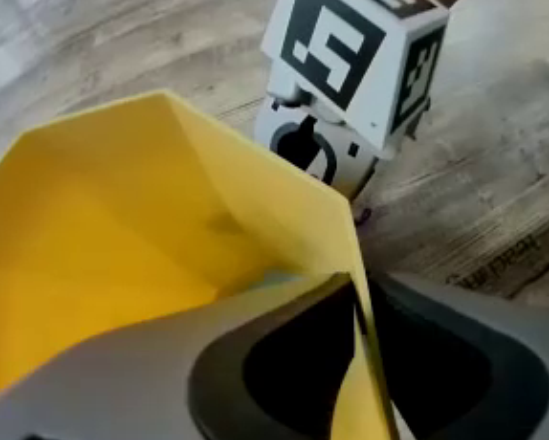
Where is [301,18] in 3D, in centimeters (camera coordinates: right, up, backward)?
(0.8, 9.4, -11.5)

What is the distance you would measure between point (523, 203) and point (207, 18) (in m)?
0.719

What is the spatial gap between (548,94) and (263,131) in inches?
19.68

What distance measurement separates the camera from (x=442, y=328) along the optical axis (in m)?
0.066

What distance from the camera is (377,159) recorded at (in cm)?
17.7

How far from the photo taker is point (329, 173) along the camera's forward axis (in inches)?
8.11

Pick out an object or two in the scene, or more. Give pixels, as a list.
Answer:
- thin yellow wall (106, 247)

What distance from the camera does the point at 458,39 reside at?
1.277ft

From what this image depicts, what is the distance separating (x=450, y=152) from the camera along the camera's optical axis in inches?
13.83

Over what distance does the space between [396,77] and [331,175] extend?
0.108 meters

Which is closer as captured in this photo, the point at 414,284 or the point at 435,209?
the point at 414,284

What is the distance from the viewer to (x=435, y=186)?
0.347 meters

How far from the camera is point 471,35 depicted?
38.3 cm

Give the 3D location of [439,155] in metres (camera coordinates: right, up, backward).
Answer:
(0.229, 0.083, -0.354)

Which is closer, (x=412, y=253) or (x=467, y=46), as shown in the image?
(x=412, y=253)

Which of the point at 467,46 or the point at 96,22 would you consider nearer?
the point at 467,46

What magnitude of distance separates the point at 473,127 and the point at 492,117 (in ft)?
0.138

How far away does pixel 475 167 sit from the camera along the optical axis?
33.5cm
